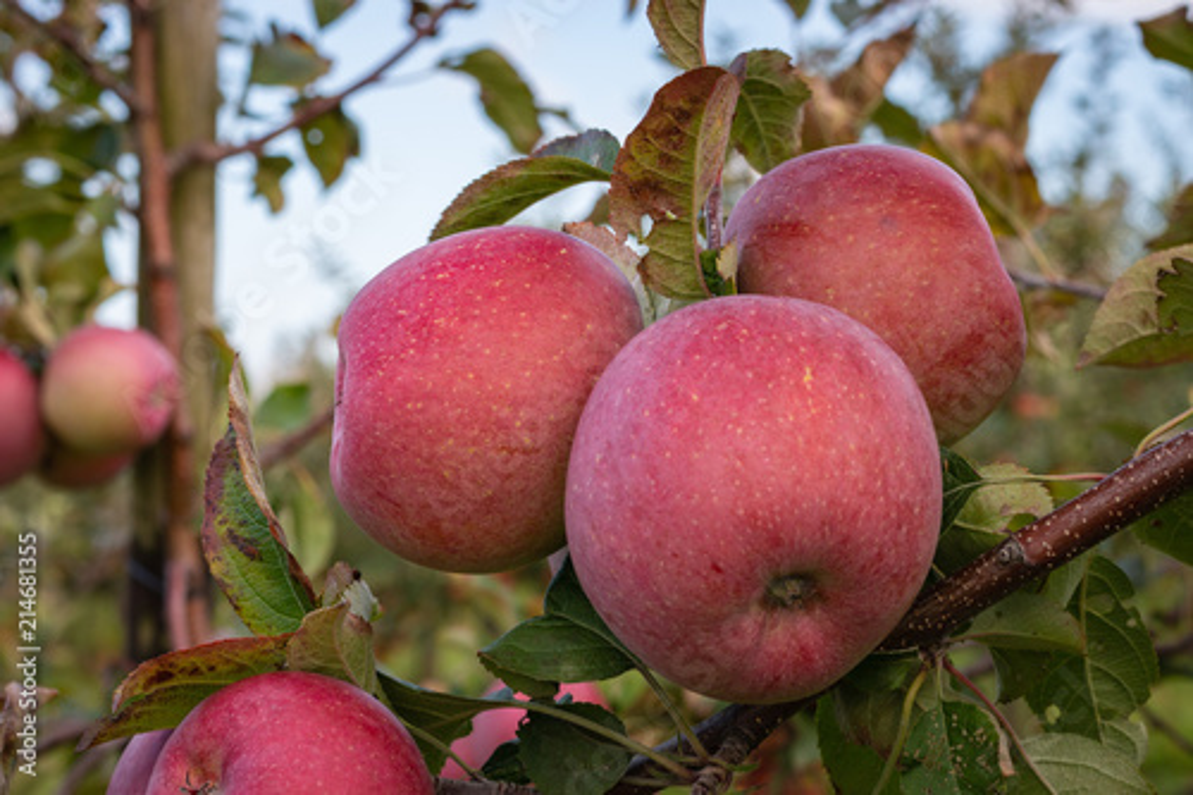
Distance of the ripe apple at [755, 497] relative to the leaf with brown spot at [249, 533]?

approximately 12.3 cm

Distance of the blurred apple in background at [891, 266] relative to the spot at [855, 278]?

approximately 0.8 cm

Distance of the spot at [666, 428] relative to the spot at [459, 421]?

approximately 5.5 cm

depth from camera for the ripe apple at [755, 497]

approximately 30.6 cm

